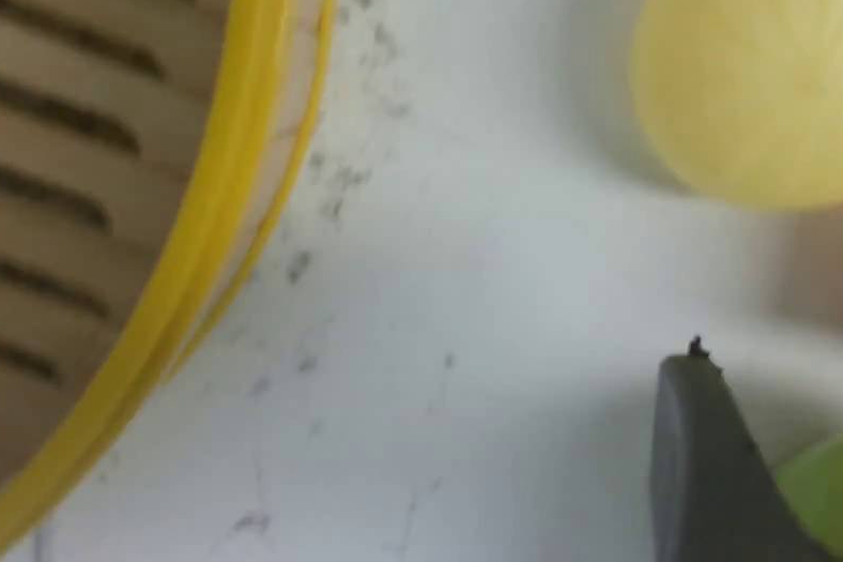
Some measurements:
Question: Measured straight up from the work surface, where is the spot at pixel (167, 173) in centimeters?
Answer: 2.9 cm.

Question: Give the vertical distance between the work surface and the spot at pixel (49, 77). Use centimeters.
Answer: 2.9 cm.

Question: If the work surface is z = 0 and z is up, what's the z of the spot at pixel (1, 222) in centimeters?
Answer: 2.8 cm.

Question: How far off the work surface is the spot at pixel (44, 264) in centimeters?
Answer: 2.9 cm.

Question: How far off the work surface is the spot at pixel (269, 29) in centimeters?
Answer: 6.6 cm.

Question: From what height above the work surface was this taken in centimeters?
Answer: 20.1 cm.

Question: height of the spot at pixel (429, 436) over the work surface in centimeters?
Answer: 0.0 cm.

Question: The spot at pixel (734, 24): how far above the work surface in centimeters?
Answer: 3.4 cm.

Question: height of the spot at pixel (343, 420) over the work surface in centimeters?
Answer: 0.0 cm.

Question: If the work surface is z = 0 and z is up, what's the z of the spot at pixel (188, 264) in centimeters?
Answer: 6.6 cm.

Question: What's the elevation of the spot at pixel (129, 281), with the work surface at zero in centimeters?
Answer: 3.0 cm.

